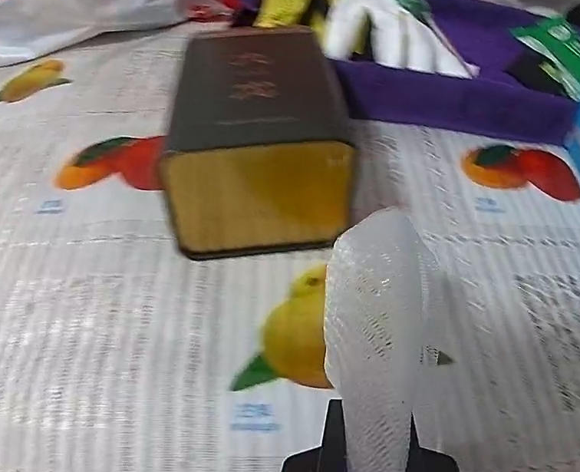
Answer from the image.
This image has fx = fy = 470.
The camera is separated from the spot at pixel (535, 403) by one hundred sixty-two millimetres.
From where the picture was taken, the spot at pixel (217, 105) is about one hundred ninety-five millimetres away.
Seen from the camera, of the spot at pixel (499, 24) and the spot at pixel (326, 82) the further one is the spot at pixel (499, 24).
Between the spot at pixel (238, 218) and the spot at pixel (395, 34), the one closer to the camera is the spot at pixel (238, 218).
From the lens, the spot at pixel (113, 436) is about one hundred fifty-seven millimetres away.
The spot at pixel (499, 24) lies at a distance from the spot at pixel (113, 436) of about four hundred seventy-four millimetres.
